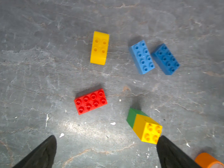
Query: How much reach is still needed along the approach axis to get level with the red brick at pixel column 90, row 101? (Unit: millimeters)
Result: approximately 113 mm
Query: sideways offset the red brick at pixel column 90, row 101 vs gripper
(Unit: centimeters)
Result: left by 3.4 cm
